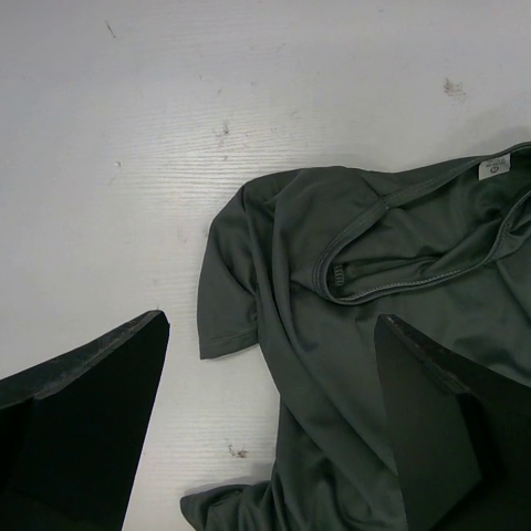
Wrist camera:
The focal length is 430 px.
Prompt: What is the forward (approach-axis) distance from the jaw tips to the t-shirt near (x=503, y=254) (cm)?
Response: 14.3 centimeters

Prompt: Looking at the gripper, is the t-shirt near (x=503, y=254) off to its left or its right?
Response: right

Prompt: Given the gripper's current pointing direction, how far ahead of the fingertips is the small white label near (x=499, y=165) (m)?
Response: 0.206 meters

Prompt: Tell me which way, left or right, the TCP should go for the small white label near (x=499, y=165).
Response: right

